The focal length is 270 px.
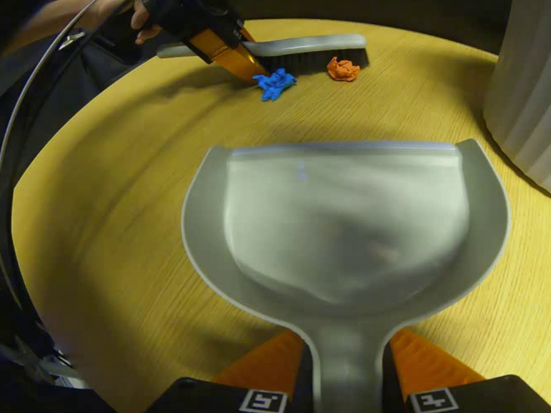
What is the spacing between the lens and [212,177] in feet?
0.622

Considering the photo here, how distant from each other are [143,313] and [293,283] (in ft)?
0.415

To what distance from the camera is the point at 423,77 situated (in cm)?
24.5

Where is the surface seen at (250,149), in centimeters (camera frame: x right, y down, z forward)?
(-2.1, -4.9, 20.1)

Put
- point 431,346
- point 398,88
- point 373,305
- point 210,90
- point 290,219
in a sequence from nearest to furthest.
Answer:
point 431,346 < point 373,305 < point 290,219 < point 398,88 < point 210,90

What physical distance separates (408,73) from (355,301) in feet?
0.958

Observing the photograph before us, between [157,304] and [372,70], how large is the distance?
1.144 feet

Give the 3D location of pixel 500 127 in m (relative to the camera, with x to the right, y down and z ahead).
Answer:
(0.185, -0.080, 0.157)

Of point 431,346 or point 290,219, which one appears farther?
point 290,219

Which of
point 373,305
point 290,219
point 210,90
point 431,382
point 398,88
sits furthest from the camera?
point 210,90

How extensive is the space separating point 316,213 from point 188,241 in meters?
0.085

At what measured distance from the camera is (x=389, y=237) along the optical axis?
0.156 m

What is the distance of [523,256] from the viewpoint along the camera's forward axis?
12.0 centimetres

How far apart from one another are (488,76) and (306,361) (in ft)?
1.338

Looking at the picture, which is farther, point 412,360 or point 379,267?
point 379,267

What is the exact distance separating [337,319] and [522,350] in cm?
12.8

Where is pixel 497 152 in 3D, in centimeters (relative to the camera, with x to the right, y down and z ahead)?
(19.1, -5.7, 17.0)

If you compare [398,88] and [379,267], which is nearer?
[379,267]

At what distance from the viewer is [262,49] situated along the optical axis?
23.8 centimetres

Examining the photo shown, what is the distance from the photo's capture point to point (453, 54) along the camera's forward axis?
271 millimetres

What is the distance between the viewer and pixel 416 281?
13.8cm

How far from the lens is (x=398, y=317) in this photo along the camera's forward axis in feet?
0.366

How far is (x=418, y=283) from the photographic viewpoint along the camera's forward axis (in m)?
0.137
